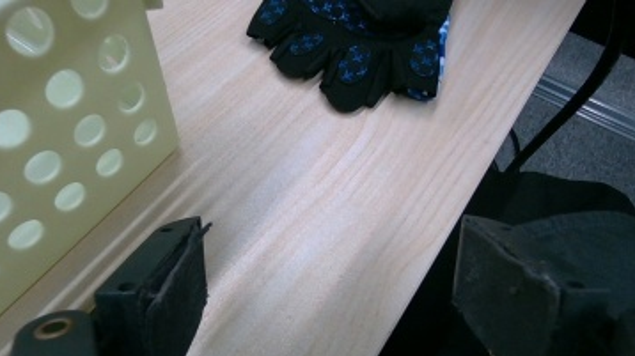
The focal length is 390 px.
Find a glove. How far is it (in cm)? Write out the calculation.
Pixel: (378, 55)
Endpoints: (272, 55), (442, 55)
Size in the image = 442 - 272 = 170 px
True size ~ 7.3 cm
Depth = focal length * true size / size in the image = 390 * 7.3 / 170 = 16.7 cm
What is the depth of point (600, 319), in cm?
6.1
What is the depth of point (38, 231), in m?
0.11
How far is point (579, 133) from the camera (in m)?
1.19
